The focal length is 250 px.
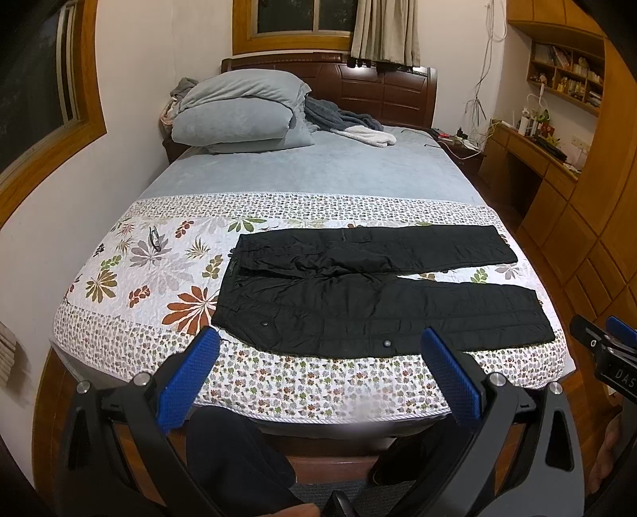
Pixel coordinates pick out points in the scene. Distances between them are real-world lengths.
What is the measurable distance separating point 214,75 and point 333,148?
143.2cm

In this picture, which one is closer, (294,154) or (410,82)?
(294,154)

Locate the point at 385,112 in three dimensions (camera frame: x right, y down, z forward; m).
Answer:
(0.546, -1.242, 1.722)

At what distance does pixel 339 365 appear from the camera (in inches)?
18.96

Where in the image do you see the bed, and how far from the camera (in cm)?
[279, 382], 45.1 cm

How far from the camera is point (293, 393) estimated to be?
17.27 inches

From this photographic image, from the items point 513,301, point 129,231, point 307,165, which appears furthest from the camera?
point 307,165

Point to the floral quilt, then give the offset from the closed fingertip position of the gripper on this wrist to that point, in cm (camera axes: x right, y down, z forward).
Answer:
[159,278], offset (-46.0, 1.5, 47.2)

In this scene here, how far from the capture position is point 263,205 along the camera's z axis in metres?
0.91

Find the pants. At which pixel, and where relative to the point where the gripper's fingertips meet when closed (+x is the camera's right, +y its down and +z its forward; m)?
[358,306], offset (0.095, 0.073, 0.448)

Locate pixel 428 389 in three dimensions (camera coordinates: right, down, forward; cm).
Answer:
(23.3, 27.4, 43.7)

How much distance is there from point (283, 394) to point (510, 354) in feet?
1.86

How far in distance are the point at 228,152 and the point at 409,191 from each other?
99.5cm

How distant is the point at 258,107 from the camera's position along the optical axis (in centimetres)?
108.0

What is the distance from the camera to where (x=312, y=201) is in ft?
3.05

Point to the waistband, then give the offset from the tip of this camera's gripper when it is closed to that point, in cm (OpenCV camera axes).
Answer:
(229, 286), offset (-23.3, 3.1, 47.8)

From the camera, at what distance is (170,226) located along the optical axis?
779 mm

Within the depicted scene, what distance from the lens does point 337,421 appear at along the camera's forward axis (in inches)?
15.97

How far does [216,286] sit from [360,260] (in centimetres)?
39.2

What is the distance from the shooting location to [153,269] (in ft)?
2.06

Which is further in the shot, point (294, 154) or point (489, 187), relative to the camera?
point (489, 187)
